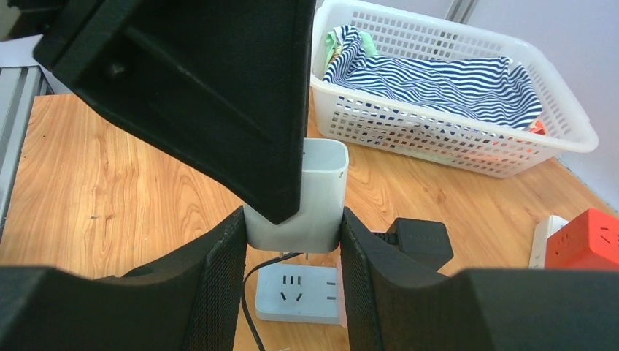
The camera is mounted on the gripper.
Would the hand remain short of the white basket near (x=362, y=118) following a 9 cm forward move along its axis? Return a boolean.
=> True
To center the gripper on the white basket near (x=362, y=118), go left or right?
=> Right.
